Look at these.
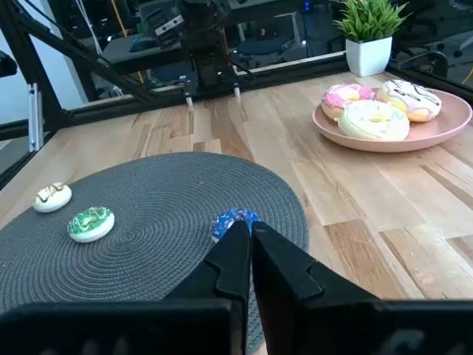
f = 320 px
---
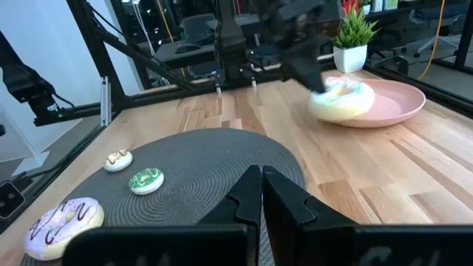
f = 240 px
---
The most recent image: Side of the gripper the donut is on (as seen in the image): left
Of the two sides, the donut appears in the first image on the right.
